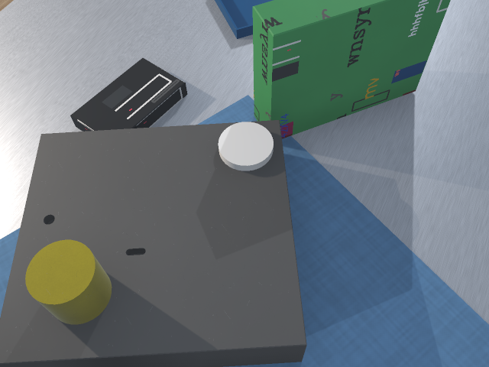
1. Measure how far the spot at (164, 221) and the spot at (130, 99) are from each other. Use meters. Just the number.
0.148
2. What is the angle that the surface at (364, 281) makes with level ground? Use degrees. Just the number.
0
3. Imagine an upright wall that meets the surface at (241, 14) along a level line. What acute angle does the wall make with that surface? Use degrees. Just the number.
90
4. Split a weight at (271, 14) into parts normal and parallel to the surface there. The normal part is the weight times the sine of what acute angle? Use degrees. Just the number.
90
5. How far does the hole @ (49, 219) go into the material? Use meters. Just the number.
0.007
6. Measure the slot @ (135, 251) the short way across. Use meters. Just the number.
0.005
